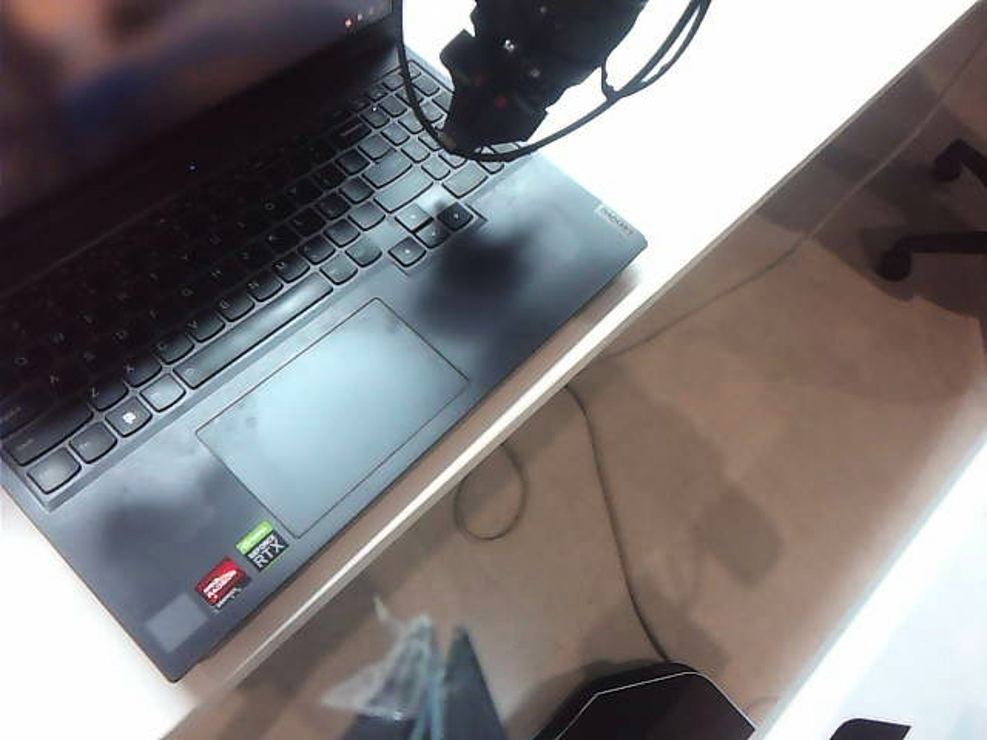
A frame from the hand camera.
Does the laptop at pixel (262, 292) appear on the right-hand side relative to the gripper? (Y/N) N
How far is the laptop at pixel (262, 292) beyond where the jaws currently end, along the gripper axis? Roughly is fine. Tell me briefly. 12 in in the pointing direction.
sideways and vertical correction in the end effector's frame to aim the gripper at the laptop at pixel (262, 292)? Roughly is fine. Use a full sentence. Move the gripper 5 in to the left and 3 in down.
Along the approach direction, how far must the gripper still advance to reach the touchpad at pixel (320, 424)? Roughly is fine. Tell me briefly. About 9 in along the axis.
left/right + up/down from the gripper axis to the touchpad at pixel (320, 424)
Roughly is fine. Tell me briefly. Shift 4 in to the left and 5 in down.
